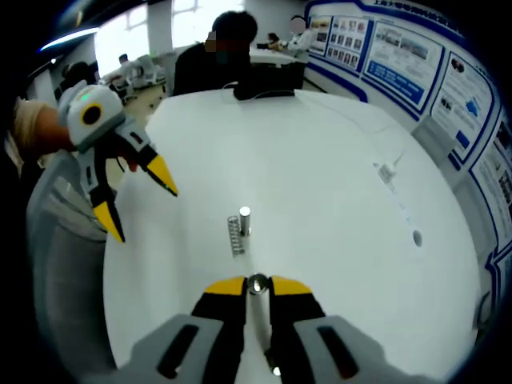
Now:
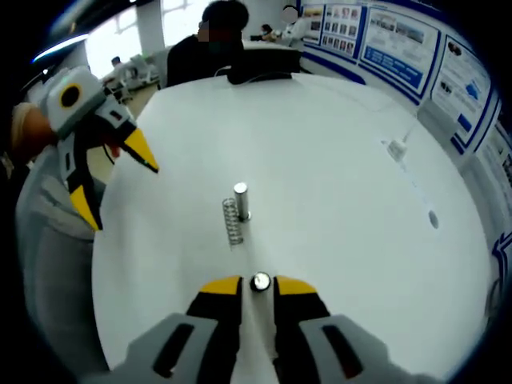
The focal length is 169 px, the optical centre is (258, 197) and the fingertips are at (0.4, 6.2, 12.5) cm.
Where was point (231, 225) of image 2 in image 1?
[235, 238]
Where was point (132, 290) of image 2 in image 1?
[142, 291]
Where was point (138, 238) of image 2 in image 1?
[150, 244]
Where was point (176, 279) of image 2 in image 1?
[184, 282]
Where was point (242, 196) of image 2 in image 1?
[245, 218]
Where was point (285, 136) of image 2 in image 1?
[285, 158]
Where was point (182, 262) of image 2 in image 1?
[191, 267]
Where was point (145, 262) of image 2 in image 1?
[156, 267]
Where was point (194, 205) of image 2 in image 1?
[202, 218]
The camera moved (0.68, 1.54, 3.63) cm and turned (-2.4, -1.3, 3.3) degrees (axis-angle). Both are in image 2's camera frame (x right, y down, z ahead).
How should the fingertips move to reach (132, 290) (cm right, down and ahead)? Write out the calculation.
Match in image 1: (142, 291)
Lens distortion: too large to triangulate
Estimated depth ≈ 13.5 cm
Right of the camera ≈ -15.0 cm
Down from the camera ≈ 11.0 cm
From the fingertips = (right, down, depth) - fingertips = (-15.0, 11.0, 13.5) - (0.4, 6.2, 12.5) = (-15.4, 4.8, 1.0) cm
Between the fingers? no
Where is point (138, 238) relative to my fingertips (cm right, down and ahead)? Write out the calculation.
Match in image 1: (150, 244)
Lens distortion: too large to triangulate
Estimated depth ≈ 17.2 cm
Right of the camera ≈ -15.6 cm
Down from the camera ≈ 5.2 cm
From the fingertips = (right, down, depth) - fingertips = (-15.6, 5.2, 17.2) - (0.4, 6.2, 12.5) = (-16.0, -1.0, 4.7) cm
Between the fingers? no
